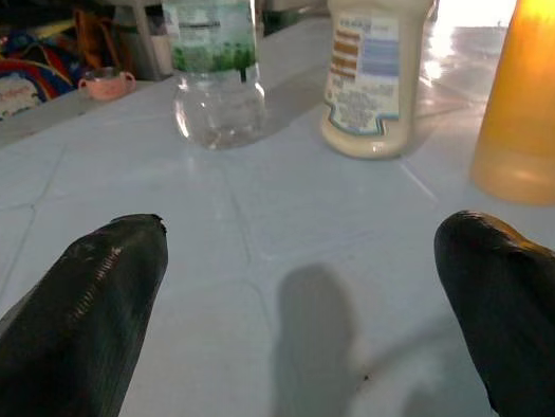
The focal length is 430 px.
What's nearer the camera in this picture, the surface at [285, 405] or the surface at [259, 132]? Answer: the surface at [285, 405]
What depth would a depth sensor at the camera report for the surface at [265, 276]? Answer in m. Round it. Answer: 0.19 metres
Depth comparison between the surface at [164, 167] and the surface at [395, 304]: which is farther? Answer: the surface at [164, 167]
